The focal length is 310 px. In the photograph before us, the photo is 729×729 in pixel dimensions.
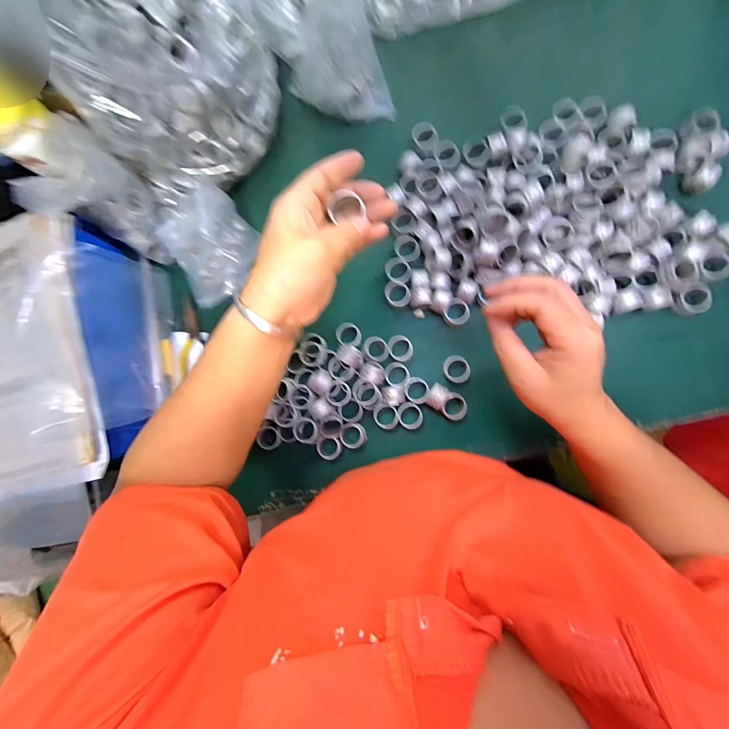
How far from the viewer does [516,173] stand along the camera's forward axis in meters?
0.352

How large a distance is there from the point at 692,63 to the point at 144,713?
28.74 inches

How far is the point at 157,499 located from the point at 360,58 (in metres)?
0.504

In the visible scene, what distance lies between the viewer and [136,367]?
0.372 metres

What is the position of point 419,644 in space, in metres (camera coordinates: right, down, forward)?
(0.026, 0.131, 0.144)

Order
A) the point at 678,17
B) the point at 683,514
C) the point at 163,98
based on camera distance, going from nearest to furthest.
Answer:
the point at 683,514
the point at 163,98
the point at 678,17

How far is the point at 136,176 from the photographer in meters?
0.360

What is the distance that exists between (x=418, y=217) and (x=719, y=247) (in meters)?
0.310

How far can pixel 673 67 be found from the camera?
1.228 ft

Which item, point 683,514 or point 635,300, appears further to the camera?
point 635,300

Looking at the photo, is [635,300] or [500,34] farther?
[500,34]

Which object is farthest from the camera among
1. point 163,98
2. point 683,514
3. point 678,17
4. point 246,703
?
point 678,17

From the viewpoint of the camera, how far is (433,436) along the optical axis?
365 mm

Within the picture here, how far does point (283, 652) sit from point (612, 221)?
46.1 centimetres

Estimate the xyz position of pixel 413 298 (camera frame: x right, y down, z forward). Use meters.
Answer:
(0.057, -0.078, 0.363)

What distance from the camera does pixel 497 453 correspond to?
352 millimetres

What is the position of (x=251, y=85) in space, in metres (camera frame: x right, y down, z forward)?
(-0.117, -0.288, 0.318)

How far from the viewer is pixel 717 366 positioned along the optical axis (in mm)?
333

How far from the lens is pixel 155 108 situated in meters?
0.282

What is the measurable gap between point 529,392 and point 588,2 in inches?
20.42

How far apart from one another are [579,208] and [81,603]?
1.646 feet

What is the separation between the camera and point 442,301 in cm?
35.2

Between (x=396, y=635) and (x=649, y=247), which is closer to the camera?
(x=396, y=635)
